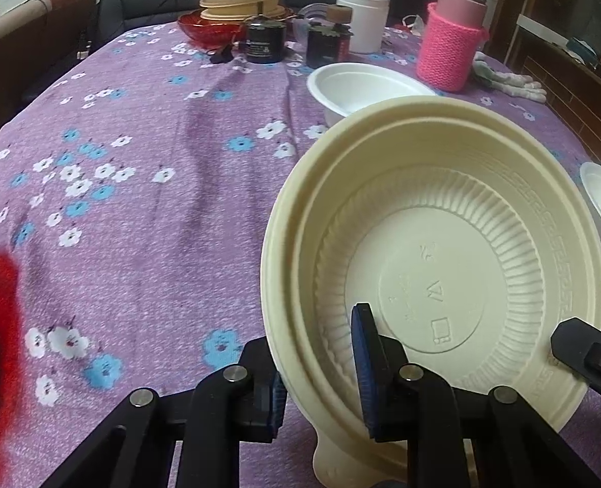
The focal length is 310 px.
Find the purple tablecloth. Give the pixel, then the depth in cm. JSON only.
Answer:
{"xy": [134, 229], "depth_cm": 19.9}

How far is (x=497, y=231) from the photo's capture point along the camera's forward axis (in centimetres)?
14.0

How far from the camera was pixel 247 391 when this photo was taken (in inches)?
3.04

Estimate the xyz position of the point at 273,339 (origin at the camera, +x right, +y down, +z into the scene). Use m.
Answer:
(-0.008, 0.026, 0.084)

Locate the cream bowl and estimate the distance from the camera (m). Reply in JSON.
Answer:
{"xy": [439, 254], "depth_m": 0.146}

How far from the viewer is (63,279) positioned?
0.168 metres

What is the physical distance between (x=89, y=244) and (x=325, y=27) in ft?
1.263

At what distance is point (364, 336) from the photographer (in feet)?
0.322

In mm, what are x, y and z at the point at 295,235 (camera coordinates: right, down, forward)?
(-1, -3, 97)

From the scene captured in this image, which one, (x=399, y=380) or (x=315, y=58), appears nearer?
(x=399, y=380)

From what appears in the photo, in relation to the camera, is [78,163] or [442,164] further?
[78,163]

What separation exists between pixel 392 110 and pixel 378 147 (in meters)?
0.016

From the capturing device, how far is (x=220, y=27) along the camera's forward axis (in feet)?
1.224

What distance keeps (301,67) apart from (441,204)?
32.4cm

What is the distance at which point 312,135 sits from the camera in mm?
272

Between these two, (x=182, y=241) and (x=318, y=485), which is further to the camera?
(x=182, y=241)

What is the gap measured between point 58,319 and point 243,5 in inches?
18.38

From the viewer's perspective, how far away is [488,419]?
6.0 cm

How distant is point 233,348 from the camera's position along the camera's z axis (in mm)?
157
